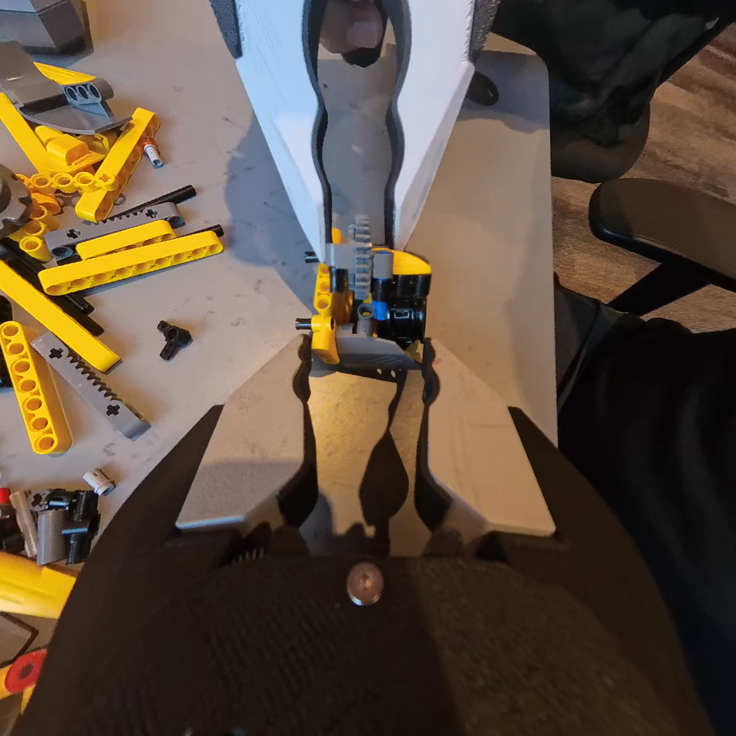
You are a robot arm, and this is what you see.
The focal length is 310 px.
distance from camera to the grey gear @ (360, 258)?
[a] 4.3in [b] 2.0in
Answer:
[a] 4.3in
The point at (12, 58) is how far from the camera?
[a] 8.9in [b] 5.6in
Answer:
[b] 5.6in
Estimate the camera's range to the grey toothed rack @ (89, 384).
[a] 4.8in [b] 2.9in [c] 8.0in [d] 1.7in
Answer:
[a] 4.8in
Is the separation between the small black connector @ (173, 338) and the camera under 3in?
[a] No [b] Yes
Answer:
[a] No
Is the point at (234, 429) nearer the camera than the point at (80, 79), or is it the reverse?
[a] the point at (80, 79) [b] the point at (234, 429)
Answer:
[b] the point at (234, 429)
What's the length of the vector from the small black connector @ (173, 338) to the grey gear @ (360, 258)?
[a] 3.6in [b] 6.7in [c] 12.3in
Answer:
[a] 3.6in
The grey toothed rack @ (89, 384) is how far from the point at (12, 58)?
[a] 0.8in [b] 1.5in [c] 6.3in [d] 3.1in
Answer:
[c] 6.3in
